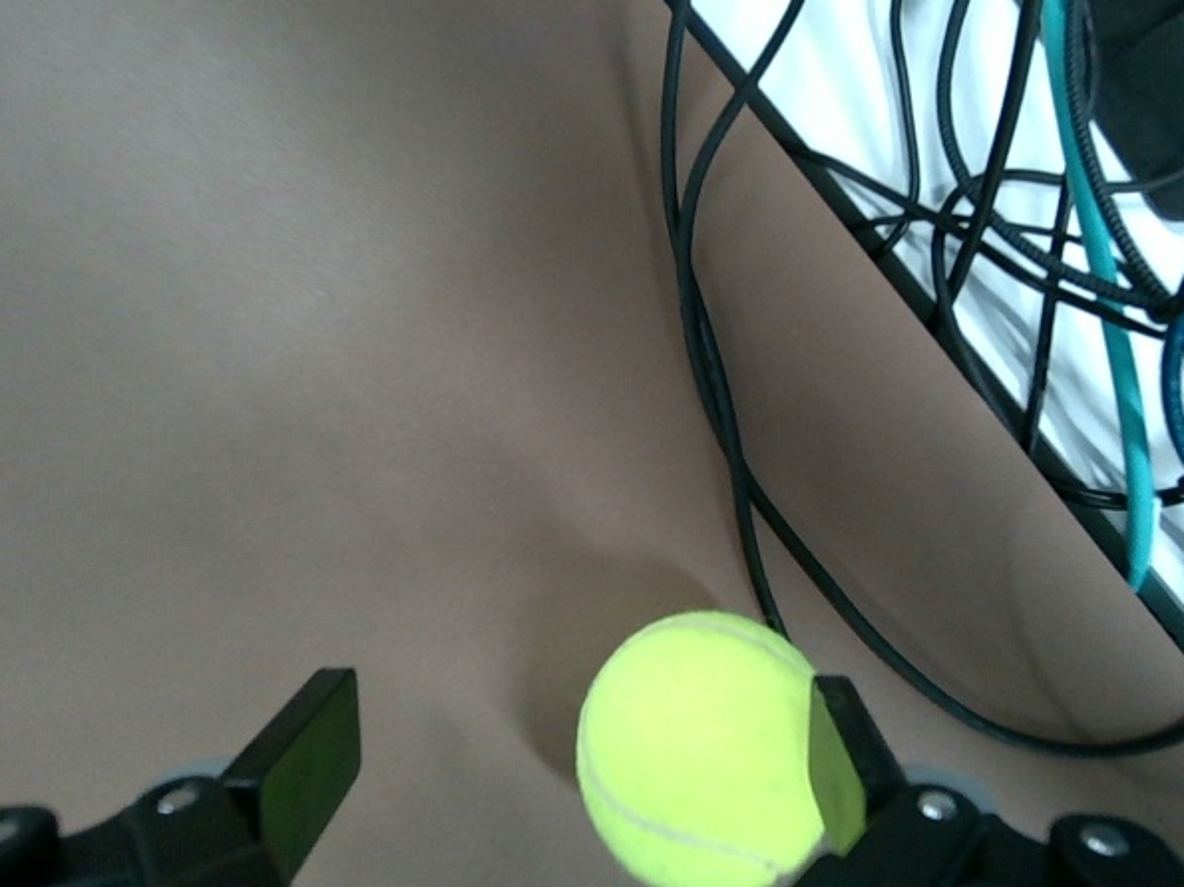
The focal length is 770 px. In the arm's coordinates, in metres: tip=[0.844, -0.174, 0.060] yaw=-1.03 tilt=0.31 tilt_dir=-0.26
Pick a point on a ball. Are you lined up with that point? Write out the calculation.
Ball: pixel (695, 744)
Going straight down, the gripper lands at: (555, 639)
Error right in the picture: about 0.022 m
Error up in the picture: about -0.013 m
Picture right, in the arm's axes = (cos(yaw), sin(yaw)) = (cos(-1.03), sin(-1.03)) = (0.515, -0.857)
Picture up, in the arm's axes = (-sin(yaw), cos(yaw)) = (0.857, 0.515)
Move = error right * picture right + error up * picture up = 0.022 * (0.515, -0.857) + (-0.013) * (0.857, 0.515) = (0.000, -0.026) m
Target = tip + move = (0.844, -0.174) + (0.000, -0.026) = (0.844, -0.200) m
Length of the move = sqrt(0.000^2 + (-0.026)^2) = 0.026 m
Lined up (within 0.02 m)? 0.026 >= 0.02, so no
